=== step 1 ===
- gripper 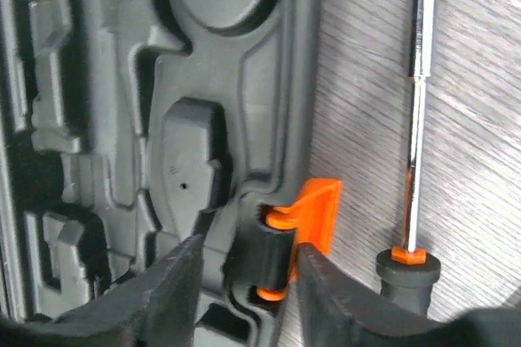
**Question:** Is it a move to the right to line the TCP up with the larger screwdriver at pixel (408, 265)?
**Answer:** Yes.

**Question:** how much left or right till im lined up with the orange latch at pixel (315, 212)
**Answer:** Right: 1.0 in.

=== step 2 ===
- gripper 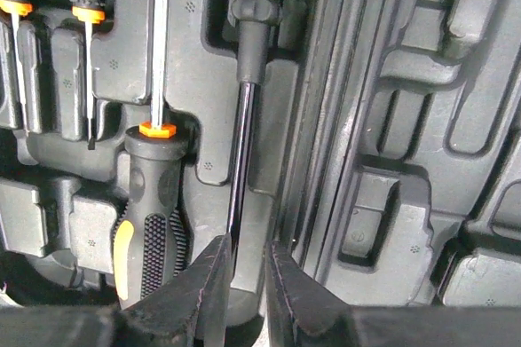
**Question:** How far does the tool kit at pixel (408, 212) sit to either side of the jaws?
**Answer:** Right: 2.4 in.

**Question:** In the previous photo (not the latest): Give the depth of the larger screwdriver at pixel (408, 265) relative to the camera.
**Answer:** 6.0 in.

